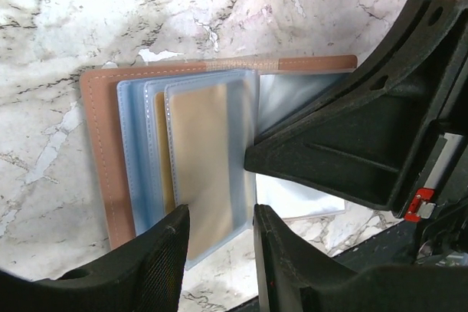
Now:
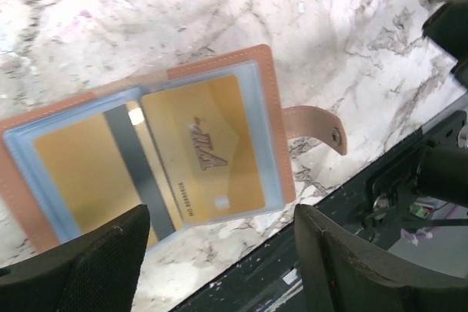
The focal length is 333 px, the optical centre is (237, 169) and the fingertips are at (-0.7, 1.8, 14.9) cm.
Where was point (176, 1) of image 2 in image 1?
[334, 18]
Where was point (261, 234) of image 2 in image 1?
[328, 251]
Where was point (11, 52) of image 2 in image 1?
[206, 26]
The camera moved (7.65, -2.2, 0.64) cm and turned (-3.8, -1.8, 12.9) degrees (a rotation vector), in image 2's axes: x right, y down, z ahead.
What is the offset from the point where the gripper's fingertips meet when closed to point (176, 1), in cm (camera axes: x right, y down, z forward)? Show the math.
Match in image 1: (334, 18)
Lens distortion: small
Corrected for the turn = (334, 18) rotated by (3.8, 1.8, -12.9) degrees = (309, -31)
Disparity in x = 309 - 176 = 133 px
Pixels from centre = 309 - 237 = 72 px
Depth = (focal length · move right - pixels from centre · move ahead) / disparity = (333 · 7.65 - 72 · 0.64) / 133 = (2547.45 - 46.08) / 133 = 2501.37 / 133 = 18.8 cm
Right of the camera = (x - centre x) · depth / focal length = (176 - 237) · 18.8 / 333 = -3.4 cm
Down from the camera = (y - centre y) · depth / focal length = (1 - 169) · 18.8 / 333 = -9.5 cm
From the fingertips = (right, down, depth) - fingertips = (-3.4, -9.5, 18.8) - (-0.7, 1.8, 14.9) = (-2.7, -11.3, 3.9) cm
Between the fingers? no
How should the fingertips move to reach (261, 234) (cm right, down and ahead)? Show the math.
Match in image 1: (328, 251)
Lens distortion: small
Corrected for the turn = (328, 251) rotated by (3.8, 1.8, -12.9) degrees = (352, 205)
Disparity in x = 352 - 261 = 91 px
Pixels from centre = 352 - 237 = 115 px
Depth = (focal length · move right - pixels from centre · move ahead) / disparity = (333 · 7.65 - 115 · 0.64) / 91 = (2547.45 - 73.6) / 91 = 2473.85 / 91 = 27.2 cm
Right of the camera = (x - centre x) · depth / focal length = (261 - 237) · 27.2 / 333 = 2.0 cm
Down from the camera = (y - centre y) · depth / focal length = (234 - 169) · 27.2 / 333 = 5.3 cm
From the fingertips = (right, down, depth) - fingertips = (2.0, 5.3, 27.2) - (-0.7, 1.8, 14.9) = (2.7, 3.5, 12.3) cm
Between the fingers? no
